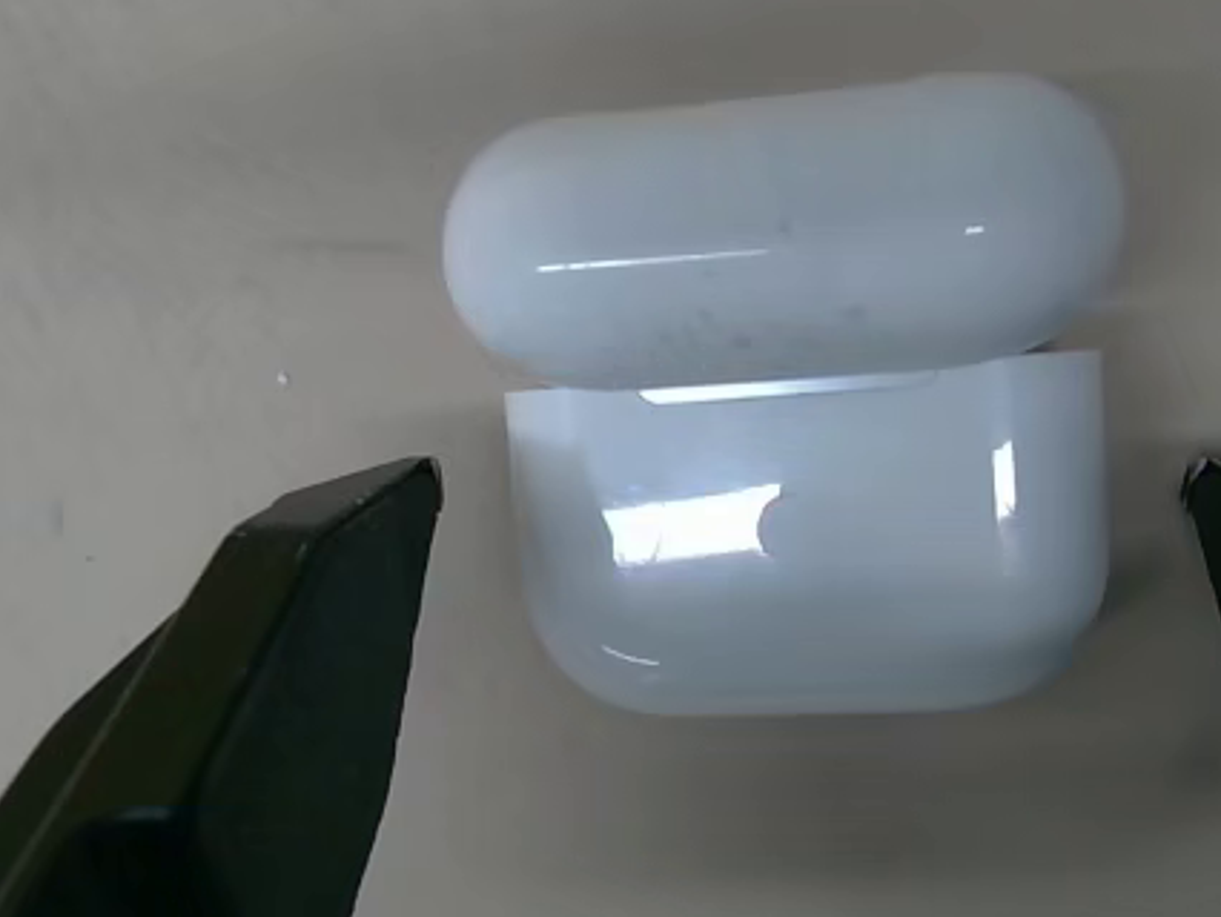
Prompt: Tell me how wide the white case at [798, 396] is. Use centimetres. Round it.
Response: 5 cm.

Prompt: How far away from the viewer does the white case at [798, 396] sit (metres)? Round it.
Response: 0.09 m.

